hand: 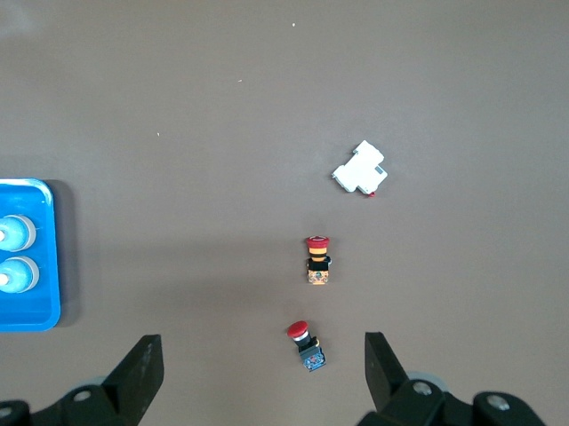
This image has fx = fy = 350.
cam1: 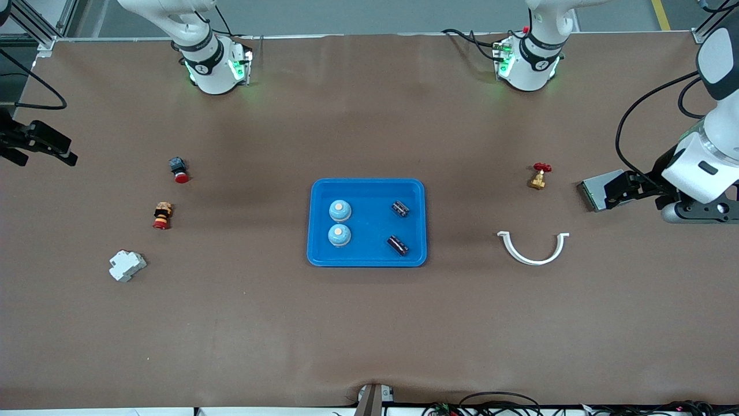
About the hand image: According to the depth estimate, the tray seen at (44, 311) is 611 millimeters from the camera.
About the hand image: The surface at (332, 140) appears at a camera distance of 581 millimeters.
